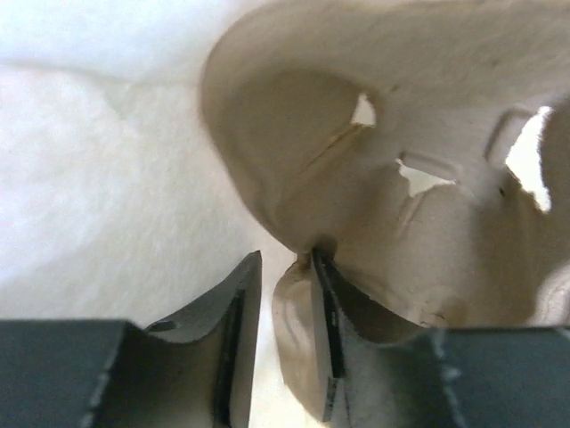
[INFO] point (356,111)–the tray located at (427,134) distance: 3 centimeters
[INFO] estimated depth of the tray located at (427,134): 14 centimeters
[INFO] point (248,332) camera distance: 10 centimeters
